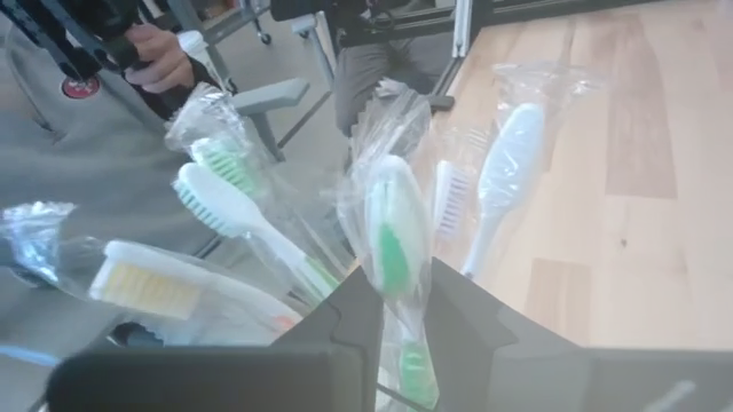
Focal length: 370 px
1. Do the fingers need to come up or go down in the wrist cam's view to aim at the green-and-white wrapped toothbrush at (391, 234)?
Up
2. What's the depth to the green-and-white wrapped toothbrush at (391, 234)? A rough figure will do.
3 inches
